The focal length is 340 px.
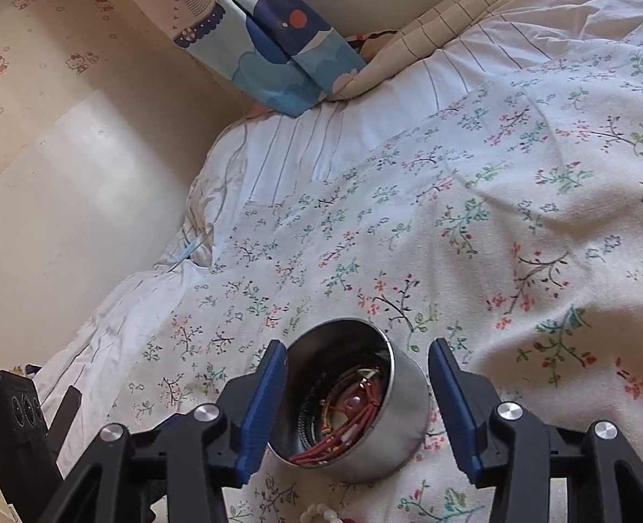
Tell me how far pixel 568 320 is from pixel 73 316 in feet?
3.077

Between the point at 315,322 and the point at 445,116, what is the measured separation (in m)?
0.325

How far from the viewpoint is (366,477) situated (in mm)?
164

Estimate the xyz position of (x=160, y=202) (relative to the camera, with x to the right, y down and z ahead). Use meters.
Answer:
(-0.487, -0.174, 0.915)

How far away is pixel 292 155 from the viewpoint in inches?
29.07

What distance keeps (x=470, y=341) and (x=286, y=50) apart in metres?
0.890

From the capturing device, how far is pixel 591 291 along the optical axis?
113mm

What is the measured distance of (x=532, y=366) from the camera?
134 mm

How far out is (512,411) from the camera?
68 mm

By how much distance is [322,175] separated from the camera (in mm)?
614

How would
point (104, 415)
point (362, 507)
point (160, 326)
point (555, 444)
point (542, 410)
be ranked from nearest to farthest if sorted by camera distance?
point (555, 444) < point (542, 410) < point (362, 507) < point (104, 415) < point (160, 326)

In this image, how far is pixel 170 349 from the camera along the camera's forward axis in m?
0.461

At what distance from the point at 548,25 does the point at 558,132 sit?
34.4 centimetres

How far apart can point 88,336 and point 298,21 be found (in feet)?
2.999

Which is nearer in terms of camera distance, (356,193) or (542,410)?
(542,410)

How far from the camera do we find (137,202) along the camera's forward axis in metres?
0.868

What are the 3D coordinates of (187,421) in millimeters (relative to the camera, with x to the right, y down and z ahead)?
(-35, 39, 73)

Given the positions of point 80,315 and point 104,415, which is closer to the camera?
point 104,415

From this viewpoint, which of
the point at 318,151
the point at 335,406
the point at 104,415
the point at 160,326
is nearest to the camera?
the point at 335,406

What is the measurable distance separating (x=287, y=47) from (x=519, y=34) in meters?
0.612

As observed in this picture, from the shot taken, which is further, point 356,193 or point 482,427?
point 356,193

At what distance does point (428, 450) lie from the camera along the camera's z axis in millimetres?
160

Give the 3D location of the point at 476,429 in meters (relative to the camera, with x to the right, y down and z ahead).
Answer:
(0.037, 0.042, 0.069)
